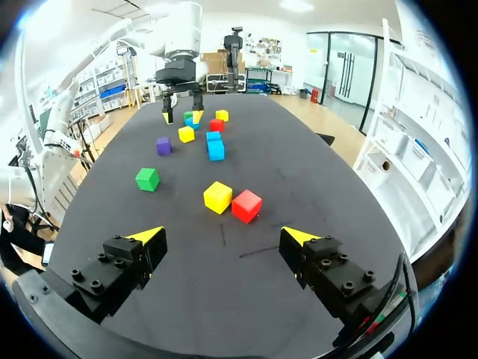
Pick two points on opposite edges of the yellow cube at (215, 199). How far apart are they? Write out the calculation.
True span ≈ 4.0 cm
Edges: (211, 208), (224, 185)
Apparent span = √((224 - 211)² + (208 - 185)²) = 26 px
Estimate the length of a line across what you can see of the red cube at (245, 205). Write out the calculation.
True span ≈ 4.1 cm
Edges: (238, 218), (254, 193)
Apparent span = √((254 - 238)² + (218 - 193)²) = 30 px
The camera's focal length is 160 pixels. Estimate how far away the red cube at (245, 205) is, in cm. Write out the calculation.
Distance from the camera = focal length × true span / apparent span = 160 × 4.1 / 30 = 21.9 cm
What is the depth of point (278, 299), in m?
0.132
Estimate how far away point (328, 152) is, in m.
0.366
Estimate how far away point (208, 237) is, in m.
0.199
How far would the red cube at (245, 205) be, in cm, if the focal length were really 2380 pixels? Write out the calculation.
Distance from the camera = focal length × true span / apparent span = 2380 × 4.1 / 30 = 325.3 cm
